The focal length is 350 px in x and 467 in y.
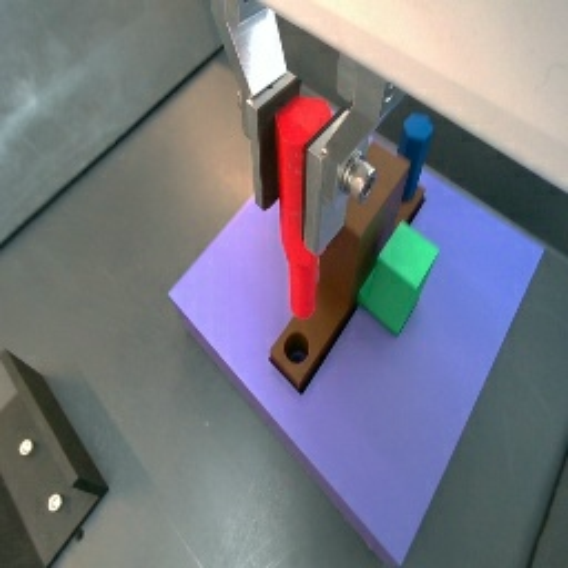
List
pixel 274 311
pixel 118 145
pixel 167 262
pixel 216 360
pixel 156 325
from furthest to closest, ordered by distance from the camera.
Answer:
pixel 118 145, pixel 167 262, pixel 156 325, pixel 216 360, pixel 274 311

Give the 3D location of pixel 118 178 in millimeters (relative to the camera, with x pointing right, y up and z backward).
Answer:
(-199, 99, -432)

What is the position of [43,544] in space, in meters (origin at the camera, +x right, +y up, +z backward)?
(-0.186, -0.155, -0.272)

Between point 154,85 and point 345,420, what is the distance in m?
0.420

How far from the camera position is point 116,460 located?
29.9 cm

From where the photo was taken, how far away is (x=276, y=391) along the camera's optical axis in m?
0.259

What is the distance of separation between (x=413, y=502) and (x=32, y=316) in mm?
383

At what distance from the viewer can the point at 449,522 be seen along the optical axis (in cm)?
26.4

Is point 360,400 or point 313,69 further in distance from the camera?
point 313,69

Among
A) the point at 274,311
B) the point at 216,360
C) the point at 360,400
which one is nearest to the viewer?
the point at 360,400

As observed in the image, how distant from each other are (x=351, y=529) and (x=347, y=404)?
0.259ft

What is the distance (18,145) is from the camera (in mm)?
404

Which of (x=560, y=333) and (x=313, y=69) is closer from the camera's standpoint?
(x=560, y=333)

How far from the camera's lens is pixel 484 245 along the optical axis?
0.295 meters

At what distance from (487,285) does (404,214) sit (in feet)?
0.258

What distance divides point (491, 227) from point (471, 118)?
0.925ft

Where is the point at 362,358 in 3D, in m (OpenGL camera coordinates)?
(0.065, -0.043, -0.264)

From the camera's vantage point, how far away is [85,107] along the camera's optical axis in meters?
0.435

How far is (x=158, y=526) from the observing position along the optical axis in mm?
277

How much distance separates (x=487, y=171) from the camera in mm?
358

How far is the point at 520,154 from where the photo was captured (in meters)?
0.060

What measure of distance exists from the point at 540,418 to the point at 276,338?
0.229 meters

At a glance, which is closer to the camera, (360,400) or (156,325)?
(360,400)
